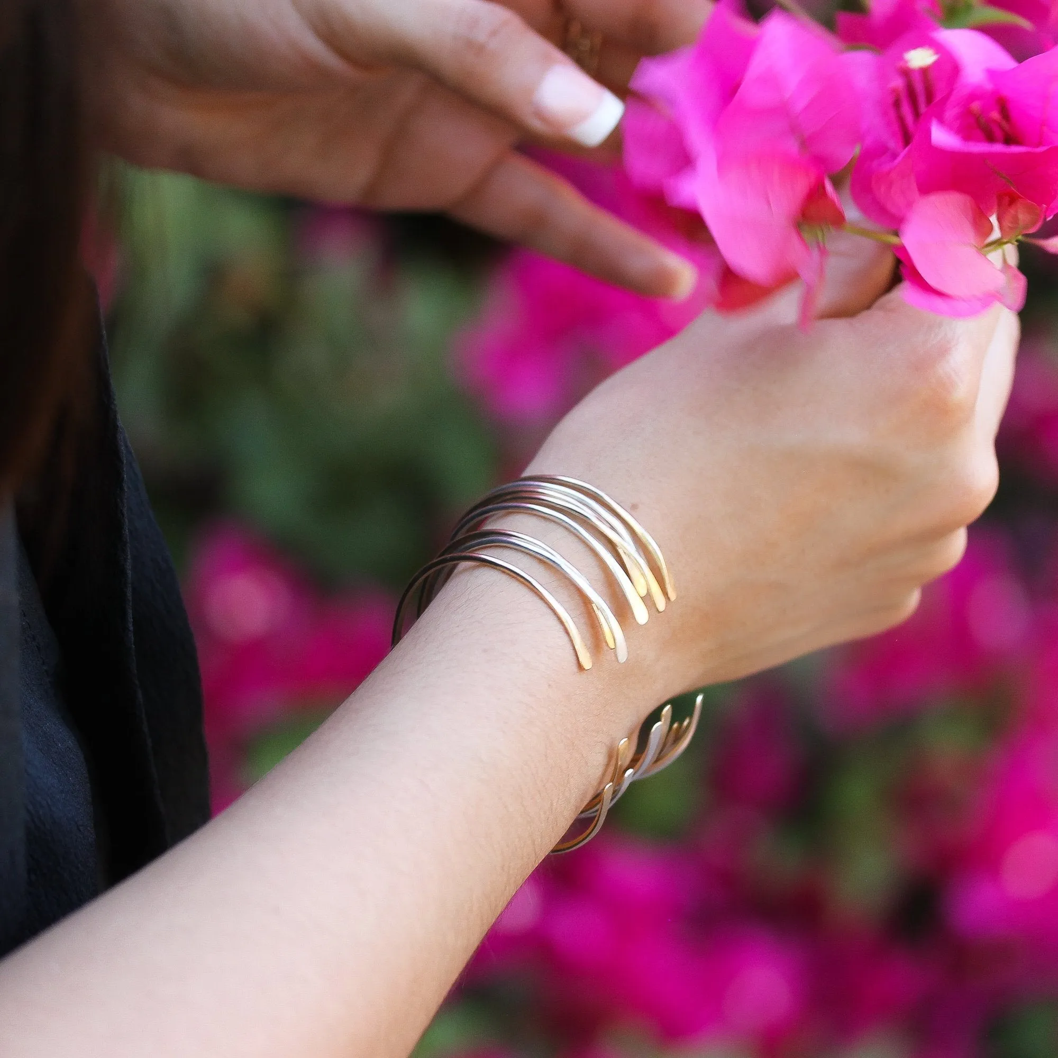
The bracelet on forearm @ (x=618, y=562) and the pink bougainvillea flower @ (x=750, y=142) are 8.1 cm apart.
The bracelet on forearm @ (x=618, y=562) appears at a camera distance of 33.9 cm.
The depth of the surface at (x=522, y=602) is 32.8 cm.
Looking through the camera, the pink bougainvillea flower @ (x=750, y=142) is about 32.1 cm away.
